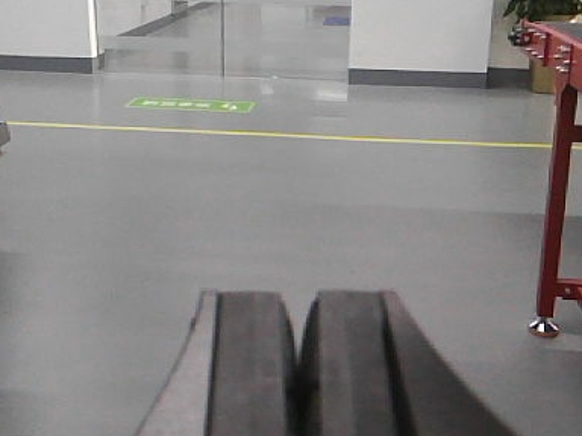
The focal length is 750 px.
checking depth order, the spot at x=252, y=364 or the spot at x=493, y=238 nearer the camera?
the spot at x=252, y=364
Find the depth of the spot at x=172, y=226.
approx. 2.62 meters
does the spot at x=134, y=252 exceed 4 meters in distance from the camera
no
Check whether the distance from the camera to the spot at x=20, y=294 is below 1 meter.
no
